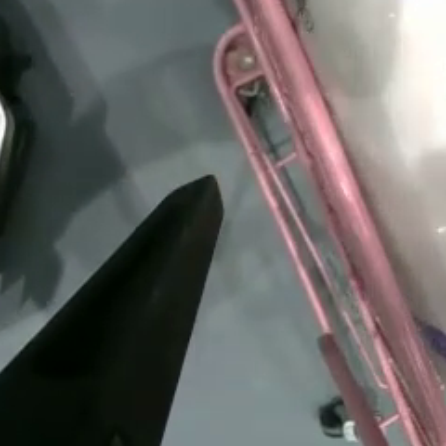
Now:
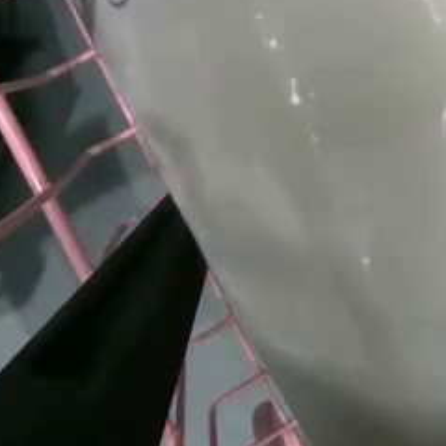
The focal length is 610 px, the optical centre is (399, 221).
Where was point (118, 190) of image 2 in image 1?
[120, 184]
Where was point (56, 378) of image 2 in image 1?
on the gripper
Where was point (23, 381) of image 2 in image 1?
on the gripper
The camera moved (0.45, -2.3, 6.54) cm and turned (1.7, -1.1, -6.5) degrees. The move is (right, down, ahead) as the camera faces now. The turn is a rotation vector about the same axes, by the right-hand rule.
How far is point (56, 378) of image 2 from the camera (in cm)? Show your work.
Match in image 1: it moves with the camera, so can't triangulate
Depth ≈ 8.1 cm
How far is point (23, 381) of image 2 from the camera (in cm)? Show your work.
Match in image 1: it moves with the camera, so can't triangulate
Depth ≈ 7.8 cm
